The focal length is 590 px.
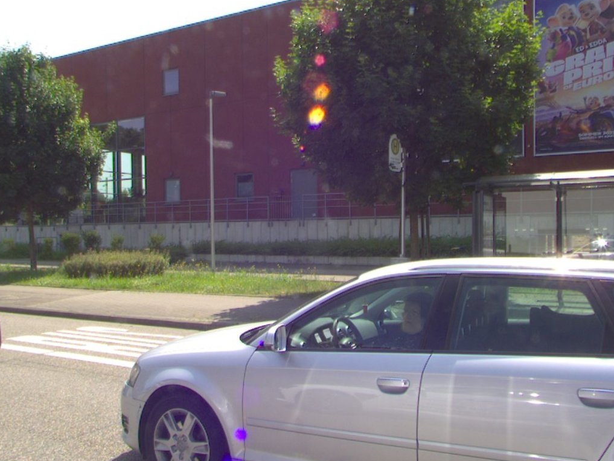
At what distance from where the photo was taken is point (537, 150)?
2363 centimetres

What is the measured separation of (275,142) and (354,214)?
219 inches

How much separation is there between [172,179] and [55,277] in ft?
47.8

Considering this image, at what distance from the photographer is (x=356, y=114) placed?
1212 cm

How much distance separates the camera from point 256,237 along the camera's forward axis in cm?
2792

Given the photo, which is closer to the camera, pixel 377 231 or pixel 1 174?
pixel 1 174

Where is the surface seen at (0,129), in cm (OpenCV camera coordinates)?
(-1060, -337, 2006)

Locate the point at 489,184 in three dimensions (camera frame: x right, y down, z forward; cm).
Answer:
(367, -89, 1217)

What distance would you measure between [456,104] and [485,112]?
2.13ft

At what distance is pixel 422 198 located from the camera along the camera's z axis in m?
12.9

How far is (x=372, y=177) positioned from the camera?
43.1 feet

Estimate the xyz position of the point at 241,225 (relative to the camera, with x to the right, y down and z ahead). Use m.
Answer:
(-3.14, -0.25, 28.30)

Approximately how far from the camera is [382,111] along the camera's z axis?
1179 centimetres

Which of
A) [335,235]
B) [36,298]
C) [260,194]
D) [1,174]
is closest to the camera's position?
[36,298]

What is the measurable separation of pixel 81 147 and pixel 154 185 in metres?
12.1

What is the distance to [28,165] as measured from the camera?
844 inches

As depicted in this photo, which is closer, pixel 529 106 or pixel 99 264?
pixel 529 106

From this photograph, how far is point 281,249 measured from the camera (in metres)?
26.0

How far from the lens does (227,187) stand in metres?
30.8

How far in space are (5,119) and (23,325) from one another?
11.5m

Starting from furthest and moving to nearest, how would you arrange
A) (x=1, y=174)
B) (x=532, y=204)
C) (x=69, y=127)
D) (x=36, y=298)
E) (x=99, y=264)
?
(x=532, y=204) > (x=69, y=127) > (x=1, y=174) > (x=99, y=264) > (x=36, y=298)

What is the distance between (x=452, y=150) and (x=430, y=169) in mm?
2189

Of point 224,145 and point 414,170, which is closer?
point 414,170
